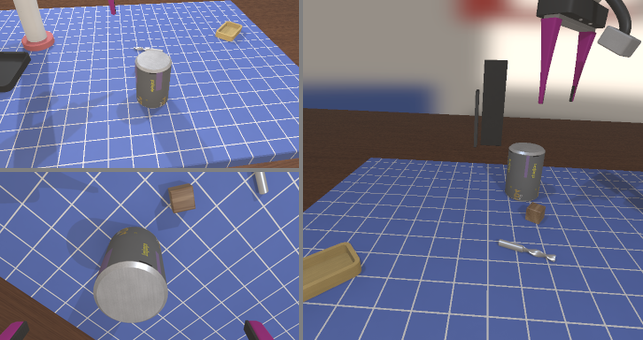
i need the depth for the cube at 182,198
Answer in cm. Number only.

25.7

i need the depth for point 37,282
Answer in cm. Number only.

33.3

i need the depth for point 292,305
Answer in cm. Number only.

36.4

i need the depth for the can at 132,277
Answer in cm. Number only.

20.5

